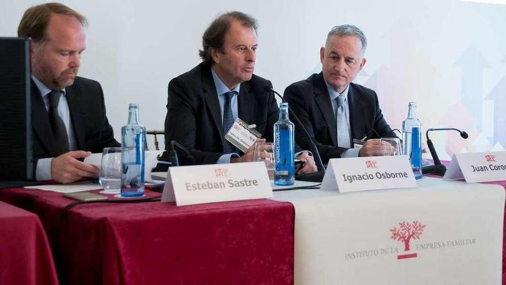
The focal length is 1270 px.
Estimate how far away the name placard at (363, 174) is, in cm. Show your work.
Opposite edges: (323, 178), (413, 173)
True span across the line of sight ~ 23.5 cm
Span in pixels = sqrt((413 - 323)**2 + (178 - 173)**2) = 90 px
Depth = focal length * true span / span in pixels = 1270 * 23.5 / 90 = 331.6 cm
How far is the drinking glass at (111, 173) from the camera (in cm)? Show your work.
Opposite edges: (110, 147), (109, 193)
True span across the line of sight ~ 11.9 cm
Span in pixels = sqrt((110 - 109)**2 + (193 - 147)**2) = 46 px
Depth = focal length * true span / span in pixels = 1270 * 11.9 / 46 = 328.5 cm
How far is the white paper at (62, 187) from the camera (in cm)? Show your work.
Opposite edges: (24, 188), (96, 183)
True span across the line of sight ~ 19.4 cm
Span in pixels = sqrt((96 - 24)**2 + (188 - 183)**2) = 72 px
Depth = focal length * true span / span in pixels = 1270 * 19.4 / 72 = 342.2 cm
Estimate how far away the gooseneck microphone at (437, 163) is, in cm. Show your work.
Opposite edges: (442, 127), (442, 176)
True span across the line of sight ~ 14.5 cm
Span in pixels = 176 - 127 = 49 px
Depth = focal length * true span / span in pixels = 1270 * 14.5 / 49 = 375.8 cm
